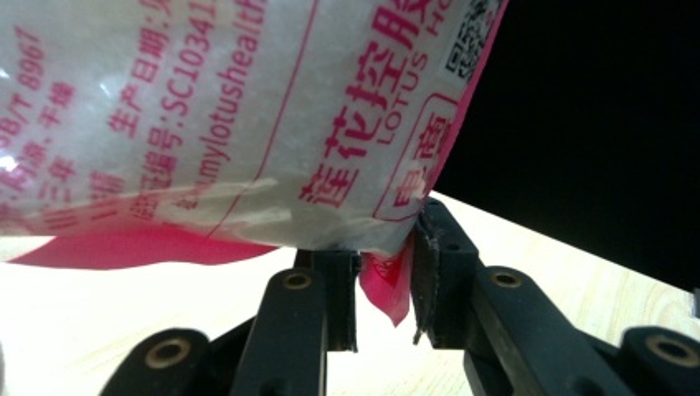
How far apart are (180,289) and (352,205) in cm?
16.2

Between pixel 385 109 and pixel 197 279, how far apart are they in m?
0.18

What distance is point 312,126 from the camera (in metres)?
0.06

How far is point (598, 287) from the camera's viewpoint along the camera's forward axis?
25.6 cm

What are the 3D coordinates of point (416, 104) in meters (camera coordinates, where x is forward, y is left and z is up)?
(0.066, -0.012, 0.017)

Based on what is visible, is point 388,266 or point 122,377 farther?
point 388,266

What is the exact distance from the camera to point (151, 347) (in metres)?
0.06

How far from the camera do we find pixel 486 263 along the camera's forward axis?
0.27 meters

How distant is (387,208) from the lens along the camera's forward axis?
76 millimetres

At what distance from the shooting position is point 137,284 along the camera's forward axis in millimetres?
195

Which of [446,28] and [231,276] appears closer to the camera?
[446,28]

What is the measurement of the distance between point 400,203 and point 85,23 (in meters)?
0.06

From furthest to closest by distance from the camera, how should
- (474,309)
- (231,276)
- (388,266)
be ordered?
1. (231,276)
2. (388,266)
3. (474,309)

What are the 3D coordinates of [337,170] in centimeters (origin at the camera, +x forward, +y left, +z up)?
(6.7, 0.2, 0.5)

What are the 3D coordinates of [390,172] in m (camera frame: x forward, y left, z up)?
(0.071, -0.008, 0.005)

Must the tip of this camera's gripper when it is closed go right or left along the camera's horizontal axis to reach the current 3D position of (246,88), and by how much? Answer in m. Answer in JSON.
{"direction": "left", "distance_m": 0.025}

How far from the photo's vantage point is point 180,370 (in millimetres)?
51

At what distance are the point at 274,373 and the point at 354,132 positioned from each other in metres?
0.04

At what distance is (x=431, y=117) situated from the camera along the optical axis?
0.07m

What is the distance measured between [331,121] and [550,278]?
0.26 meters

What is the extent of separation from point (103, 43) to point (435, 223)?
71 mm

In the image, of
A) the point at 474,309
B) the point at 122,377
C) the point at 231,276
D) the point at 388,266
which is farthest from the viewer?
the point at 231,276

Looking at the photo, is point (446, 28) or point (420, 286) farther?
point (420, 286)

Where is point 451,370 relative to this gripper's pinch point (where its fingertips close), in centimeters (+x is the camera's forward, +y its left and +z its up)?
(6.1, -4.0, -7.7)

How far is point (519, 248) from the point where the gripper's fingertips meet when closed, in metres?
0.22

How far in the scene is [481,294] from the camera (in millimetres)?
68

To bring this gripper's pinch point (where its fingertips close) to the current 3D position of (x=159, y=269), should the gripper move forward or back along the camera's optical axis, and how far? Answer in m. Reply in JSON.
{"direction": "forward", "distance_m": 0.095}
